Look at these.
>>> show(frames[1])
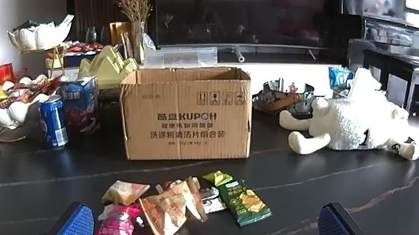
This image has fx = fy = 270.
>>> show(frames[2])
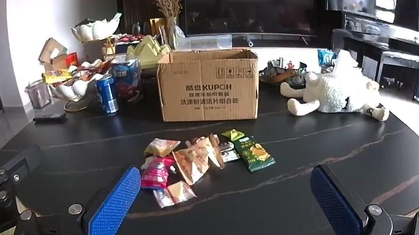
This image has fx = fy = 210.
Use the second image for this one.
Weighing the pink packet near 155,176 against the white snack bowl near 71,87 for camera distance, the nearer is the pink packet.
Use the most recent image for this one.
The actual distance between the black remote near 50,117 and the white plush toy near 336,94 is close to 872 millimetres.
